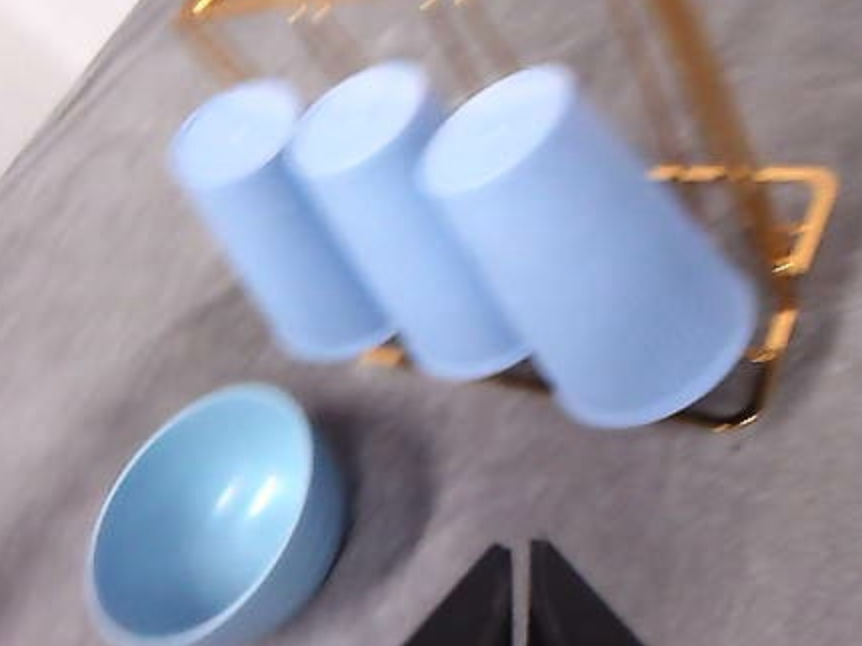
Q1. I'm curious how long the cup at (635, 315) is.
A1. Looks like 12.4 cm.

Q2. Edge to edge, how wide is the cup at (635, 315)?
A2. Looks like 6.7 cm.

